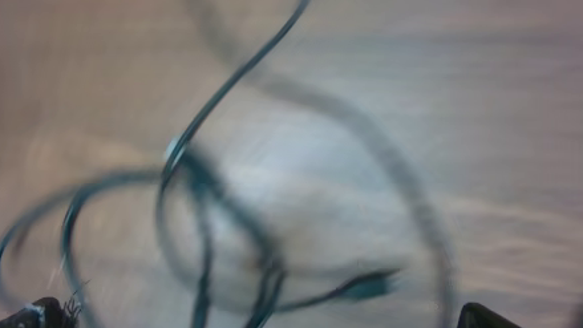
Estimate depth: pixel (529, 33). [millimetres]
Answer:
293 mm
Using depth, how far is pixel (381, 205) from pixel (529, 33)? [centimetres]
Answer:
15 cm
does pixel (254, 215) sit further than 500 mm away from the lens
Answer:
no
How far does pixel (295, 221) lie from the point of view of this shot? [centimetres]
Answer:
28 cm
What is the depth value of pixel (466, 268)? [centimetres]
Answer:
28 cm
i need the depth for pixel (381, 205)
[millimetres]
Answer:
281 mm
